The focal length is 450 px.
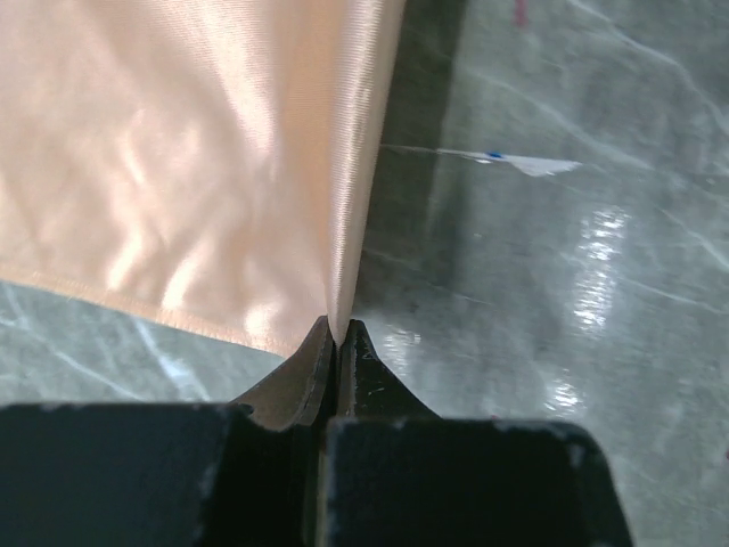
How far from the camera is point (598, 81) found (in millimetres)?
137

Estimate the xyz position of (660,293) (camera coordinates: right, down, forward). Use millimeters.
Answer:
(99, 6, 148)

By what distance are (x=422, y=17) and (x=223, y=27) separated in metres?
0.074

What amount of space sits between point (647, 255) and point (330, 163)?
0.368 ft

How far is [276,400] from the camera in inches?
3.13

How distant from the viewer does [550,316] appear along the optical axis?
0.160m

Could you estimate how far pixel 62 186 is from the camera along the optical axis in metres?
0.205

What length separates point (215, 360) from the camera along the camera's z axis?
207mm

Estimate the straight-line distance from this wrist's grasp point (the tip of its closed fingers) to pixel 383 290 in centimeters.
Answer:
3.1

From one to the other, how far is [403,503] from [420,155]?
0.466 feet

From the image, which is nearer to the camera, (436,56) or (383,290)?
(436,56)

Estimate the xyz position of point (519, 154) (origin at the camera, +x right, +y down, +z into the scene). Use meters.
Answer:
(0.053, -0.041, 0.149)

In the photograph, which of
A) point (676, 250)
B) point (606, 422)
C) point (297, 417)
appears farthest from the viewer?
point (606, 422)

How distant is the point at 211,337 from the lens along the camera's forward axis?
20.4 cm

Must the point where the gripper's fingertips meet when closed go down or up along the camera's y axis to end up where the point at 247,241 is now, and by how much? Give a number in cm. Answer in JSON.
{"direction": "up", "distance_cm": 3.2}

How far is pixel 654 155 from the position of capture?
0.138m

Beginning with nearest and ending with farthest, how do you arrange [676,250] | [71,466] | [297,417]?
[71,466] → [297,417] → [676,250]

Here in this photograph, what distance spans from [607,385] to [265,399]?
134 millimetres

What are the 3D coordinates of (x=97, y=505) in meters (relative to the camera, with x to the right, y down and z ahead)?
(-0.018, 0.015, 0.029)

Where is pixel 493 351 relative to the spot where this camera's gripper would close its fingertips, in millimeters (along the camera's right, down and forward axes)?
(55, 11, 19)

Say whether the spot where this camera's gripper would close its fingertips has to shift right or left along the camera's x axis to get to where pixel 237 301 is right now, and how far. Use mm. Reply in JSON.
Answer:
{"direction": "left", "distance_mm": 49}

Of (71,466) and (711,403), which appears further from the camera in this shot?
(711,403)

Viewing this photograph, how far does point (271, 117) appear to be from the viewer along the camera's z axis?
0.552 feet

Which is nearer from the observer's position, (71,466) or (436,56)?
(71,466)

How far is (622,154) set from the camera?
0.461ft

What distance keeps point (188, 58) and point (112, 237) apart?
0.288ft

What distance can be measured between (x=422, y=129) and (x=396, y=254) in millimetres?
46
